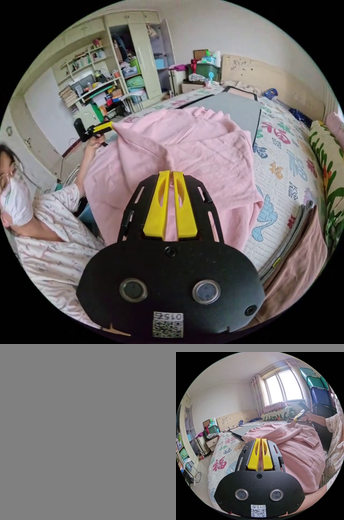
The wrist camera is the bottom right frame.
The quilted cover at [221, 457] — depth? 329 mm
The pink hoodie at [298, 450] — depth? 185 mm
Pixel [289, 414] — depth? 1074 mm
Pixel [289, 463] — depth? 168 mm
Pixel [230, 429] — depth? 1648 mm
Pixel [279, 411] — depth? 1249 mm
